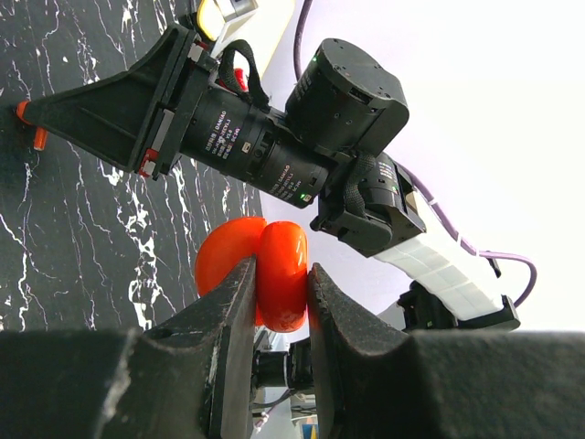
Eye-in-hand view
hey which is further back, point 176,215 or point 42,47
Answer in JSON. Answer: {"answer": "point 176,215"}
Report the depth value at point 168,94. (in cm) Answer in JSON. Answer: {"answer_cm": 22.2}
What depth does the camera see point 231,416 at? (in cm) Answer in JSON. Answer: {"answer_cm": 8.2}
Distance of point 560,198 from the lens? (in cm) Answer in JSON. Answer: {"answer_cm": 76.4}
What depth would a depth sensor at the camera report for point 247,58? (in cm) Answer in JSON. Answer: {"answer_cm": 23.8}
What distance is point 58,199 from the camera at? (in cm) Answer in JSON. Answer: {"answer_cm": 26.7}
